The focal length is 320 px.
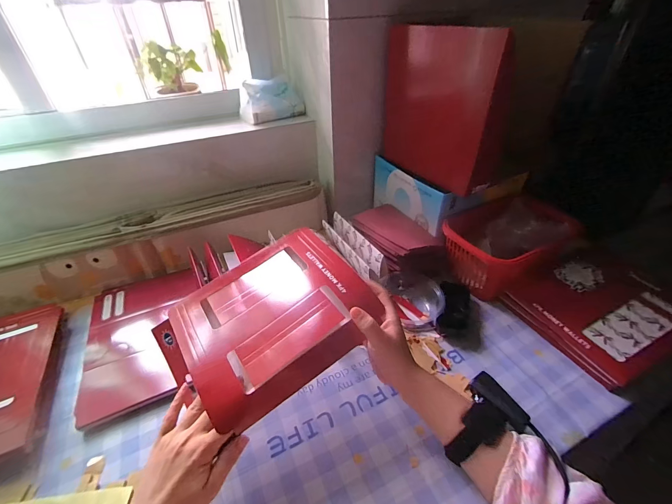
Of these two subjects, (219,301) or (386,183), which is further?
(386,183)

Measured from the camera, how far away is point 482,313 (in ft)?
1.84

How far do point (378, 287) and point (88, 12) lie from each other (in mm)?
1013

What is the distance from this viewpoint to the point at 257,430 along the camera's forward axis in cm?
41.6

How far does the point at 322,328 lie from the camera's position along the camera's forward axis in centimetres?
38.3

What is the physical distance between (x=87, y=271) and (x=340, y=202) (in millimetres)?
523

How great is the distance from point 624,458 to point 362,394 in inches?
19.22

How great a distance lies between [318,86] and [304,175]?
12.29 inches

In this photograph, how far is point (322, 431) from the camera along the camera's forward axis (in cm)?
41.1

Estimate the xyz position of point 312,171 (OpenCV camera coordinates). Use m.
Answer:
(-0.069, -0.237, 0.931)

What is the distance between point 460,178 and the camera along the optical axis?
659mm

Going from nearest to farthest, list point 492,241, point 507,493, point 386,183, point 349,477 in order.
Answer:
1. point 507,493
2. point 349,477
3. point 492,241
4. point 386,183

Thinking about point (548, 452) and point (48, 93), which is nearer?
point (548, 452)

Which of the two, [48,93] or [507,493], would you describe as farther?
[48,93]

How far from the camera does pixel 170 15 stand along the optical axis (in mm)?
857

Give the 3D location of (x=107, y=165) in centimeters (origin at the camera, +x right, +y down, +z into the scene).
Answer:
(-55.3, -20.9, 76.8)

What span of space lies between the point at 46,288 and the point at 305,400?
1.717ft

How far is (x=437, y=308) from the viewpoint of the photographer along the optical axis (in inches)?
21.32

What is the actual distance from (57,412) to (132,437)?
0.12m

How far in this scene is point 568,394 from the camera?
1.442ft

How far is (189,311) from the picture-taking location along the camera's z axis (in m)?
0.42

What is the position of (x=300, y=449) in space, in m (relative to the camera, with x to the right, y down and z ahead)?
(-0.044, 0.247, 0.396)

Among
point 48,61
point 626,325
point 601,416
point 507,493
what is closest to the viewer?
point 507,493
